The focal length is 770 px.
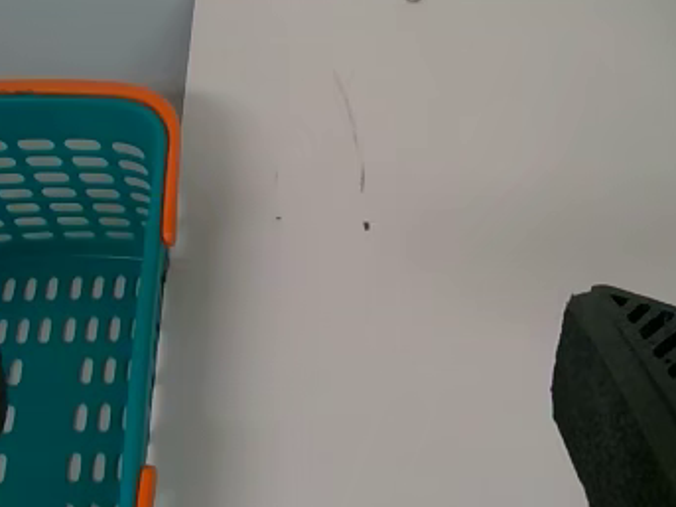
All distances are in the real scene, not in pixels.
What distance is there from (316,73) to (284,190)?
0.102 m

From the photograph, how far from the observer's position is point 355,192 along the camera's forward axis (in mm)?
515

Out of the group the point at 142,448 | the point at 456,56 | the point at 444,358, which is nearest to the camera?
the point at 142,448

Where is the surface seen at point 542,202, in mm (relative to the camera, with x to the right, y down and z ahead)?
(137, -34, 513)

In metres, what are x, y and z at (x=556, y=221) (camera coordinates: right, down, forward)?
(0.144, -0.021, 0.506)

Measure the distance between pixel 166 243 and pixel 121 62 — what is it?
0.337 meters

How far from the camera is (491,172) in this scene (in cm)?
52.3

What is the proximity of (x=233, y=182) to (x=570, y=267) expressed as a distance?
0.747 ft

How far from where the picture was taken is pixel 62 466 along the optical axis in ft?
1.793

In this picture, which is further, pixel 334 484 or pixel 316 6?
pixel 316 6

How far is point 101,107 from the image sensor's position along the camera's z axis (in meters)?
0.509

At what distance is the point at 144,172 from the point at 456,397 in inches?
10.78

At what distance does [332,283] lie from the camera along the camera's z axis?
485 mm

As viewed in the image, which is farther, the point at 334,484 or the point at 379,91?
the point at 379,91

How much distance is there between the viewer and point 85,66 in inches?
27.79

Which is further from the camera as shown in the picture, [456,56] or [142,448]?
[456,56]

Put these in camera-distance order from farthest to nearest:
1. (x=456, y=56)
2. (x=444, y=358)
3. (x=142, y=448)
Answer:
(x=456, y=56), (x=444, y=358), (x=142, y=448)

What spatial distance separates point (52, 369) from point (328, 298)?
0.856ft

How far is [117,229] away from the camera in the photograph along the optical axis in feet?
2.052

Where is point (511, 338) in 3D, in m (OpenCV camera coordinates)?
(0.105, 0.051, 0.468)

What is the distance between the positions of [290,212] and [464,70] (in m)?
0.173

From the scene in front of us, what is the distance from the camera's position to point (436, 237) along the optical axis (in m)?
0.500

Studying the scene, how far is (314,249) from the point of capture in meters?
0.496
